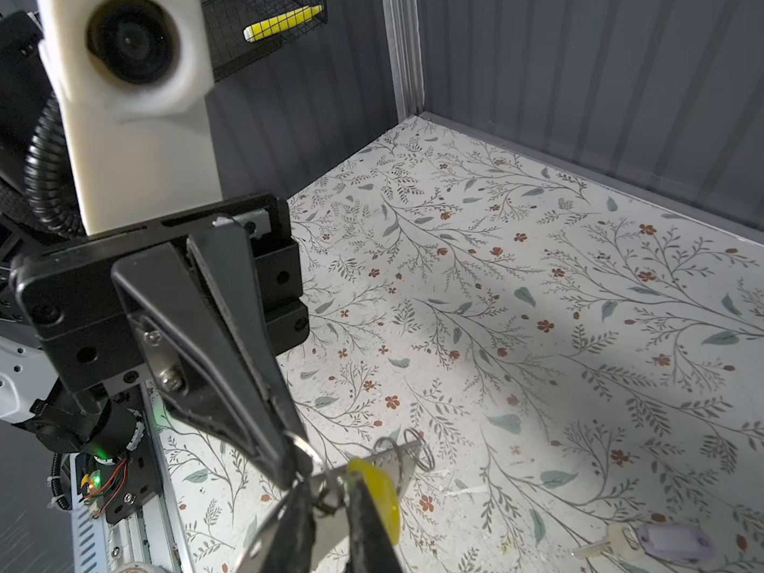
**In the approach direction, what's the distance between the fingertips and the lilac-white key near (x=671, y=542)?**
118 millimeters forward.

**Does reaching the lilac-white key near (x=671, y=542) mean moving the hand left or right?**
Right, that's it.

